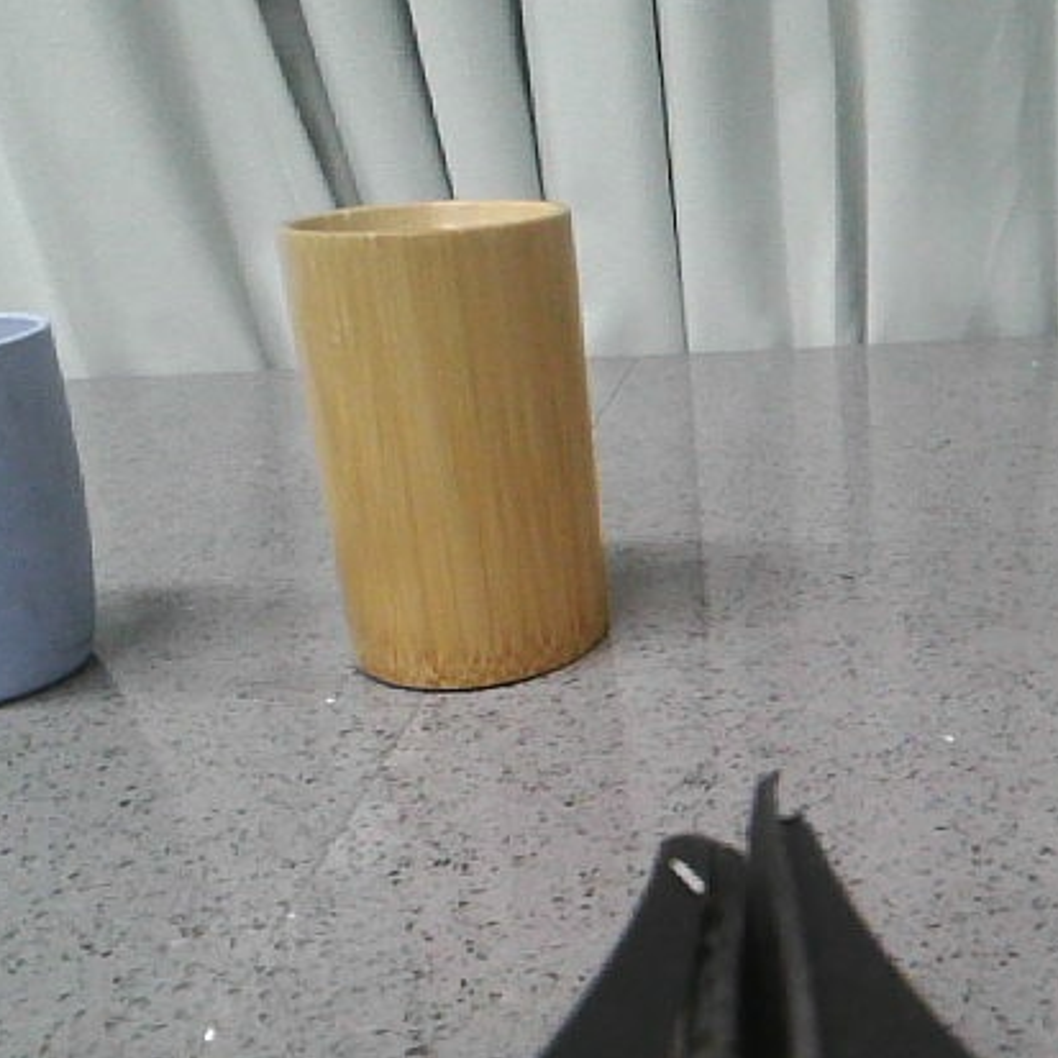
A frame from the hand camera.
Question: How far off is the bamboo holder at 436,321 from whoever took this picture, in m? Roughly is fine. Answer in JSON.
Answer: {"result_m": 0.33}

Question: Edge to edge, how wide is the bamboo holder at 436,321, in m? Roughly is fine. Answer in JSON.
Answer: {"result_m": 0.08}

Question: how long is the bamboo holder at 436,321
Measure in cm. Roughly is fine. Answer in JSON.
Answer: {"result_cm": 15}

